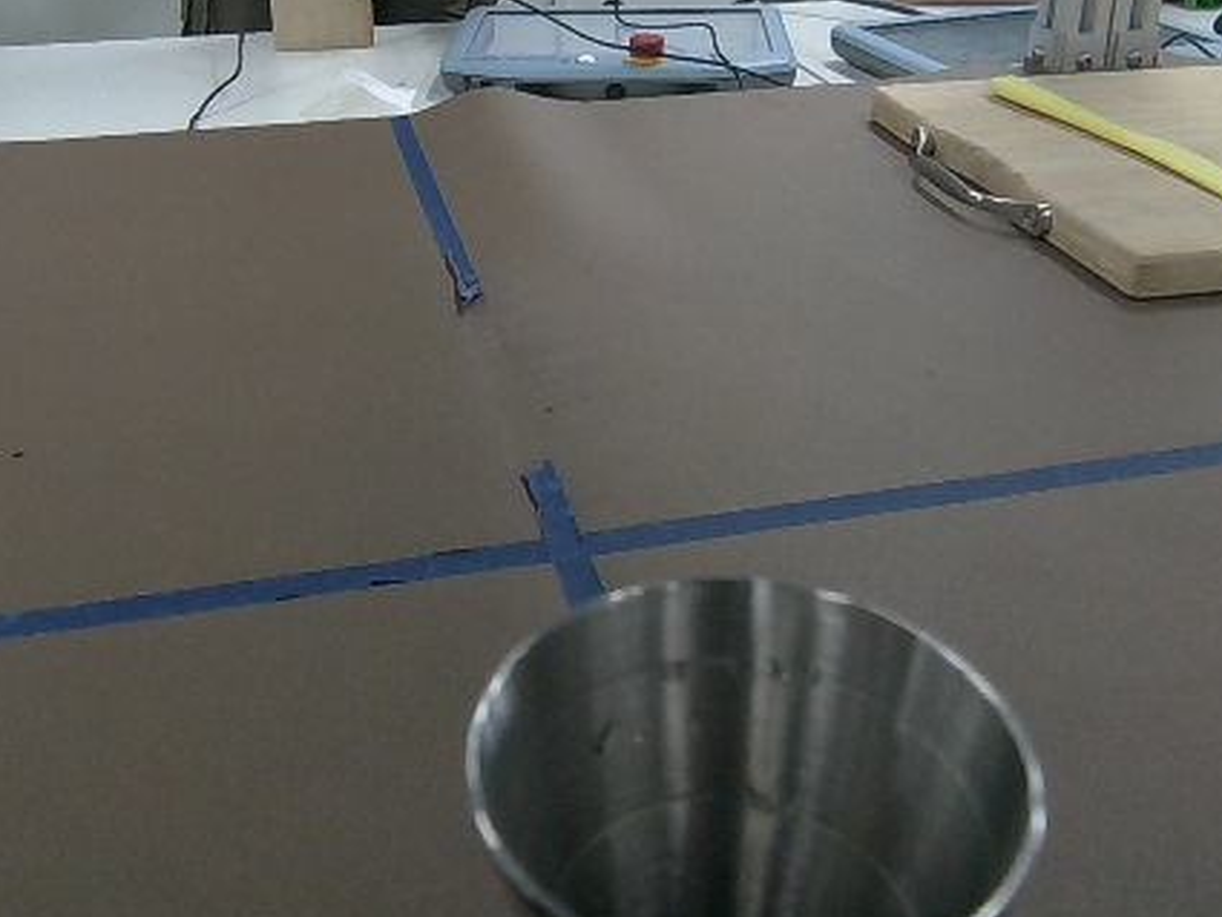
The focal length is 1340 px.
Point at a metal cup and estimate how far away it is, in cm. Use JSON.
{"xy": [720, 763], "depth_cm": 16.4}
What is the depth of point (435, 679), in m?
0.297
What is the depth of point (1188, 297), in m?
0.483
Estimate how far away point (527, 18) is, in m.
1.256
